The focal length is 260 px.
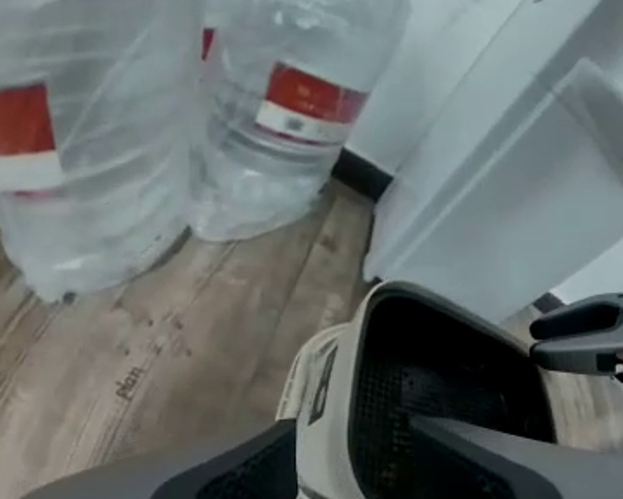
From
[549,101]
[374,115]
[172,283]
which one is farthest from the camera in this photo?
[374,115]

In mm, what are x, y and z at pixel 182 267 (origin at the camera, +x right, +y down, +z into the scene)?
(-173, 21, 341)

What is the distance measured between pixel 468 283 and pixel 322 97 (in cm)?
36.4

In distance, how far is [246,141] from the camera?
380 mm

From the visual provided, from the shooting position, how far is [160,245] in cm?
32.5

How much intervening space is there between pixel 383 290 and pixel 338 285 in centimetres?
21.2

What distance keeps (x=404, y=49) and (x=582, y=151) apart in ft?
1.279

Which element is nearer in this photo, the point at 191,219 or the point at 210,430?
the point at 210,430

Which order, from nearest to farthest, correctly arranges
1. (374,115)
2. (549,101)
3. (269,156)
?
(549,101) → (269,156) → (374,115)

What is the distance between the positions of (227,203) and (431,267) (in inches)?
13.41

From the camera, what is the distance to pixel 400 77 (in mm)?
480

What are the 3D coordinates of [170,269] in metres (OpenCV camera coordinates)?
(-0.186, 0.022, 0.332)

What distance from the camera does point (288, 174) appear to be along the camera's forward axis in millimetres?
418

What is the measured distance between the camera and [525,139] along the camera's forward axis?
23.7 cm

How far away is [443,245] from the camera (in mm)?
363

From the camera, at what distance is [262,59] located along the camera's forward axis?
30.3 cm

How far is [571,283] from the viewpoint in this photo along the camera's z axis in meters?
0.580

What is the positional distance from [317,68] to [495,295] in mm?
441

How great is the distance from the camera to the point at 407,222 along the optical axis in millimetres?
376

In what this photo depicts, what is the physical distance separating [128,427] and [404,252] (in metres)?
0.426

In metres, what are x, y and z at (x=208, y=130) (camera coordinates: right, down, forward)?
(-0.161, -0.184, 0.392)

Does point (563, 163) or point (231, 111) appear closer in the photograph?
point (563, 163)

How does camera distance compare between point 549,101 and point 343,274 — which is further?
point 343,274
